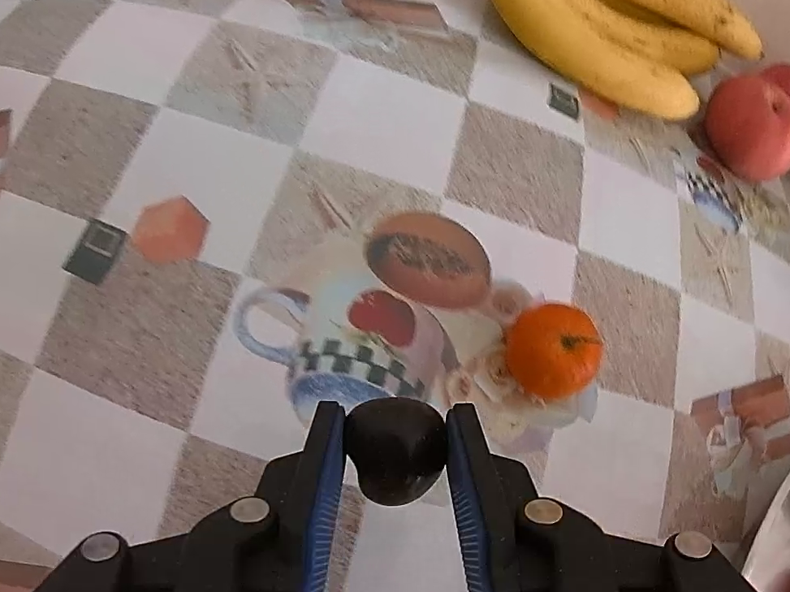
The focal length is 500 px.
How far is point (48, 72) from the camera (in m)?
0.188
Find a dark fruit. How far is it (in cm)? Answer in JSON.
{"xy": [396, 443], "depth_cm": 10.9}
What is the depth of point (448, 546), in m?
0.162
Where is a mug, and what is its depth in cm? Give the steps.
Position in the image: (364, 344)
Edges: (268, 359), (440, 324)
Span in the image = sqrt((440 - 268)**2 + (359 - 324)**2) = 176 px
True span ~ 6.6 cm
Depth = focal length * true span / span in the image = 500 * 6.6 / 176 = 18.8 cm
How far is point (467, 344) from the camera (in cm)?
19.2
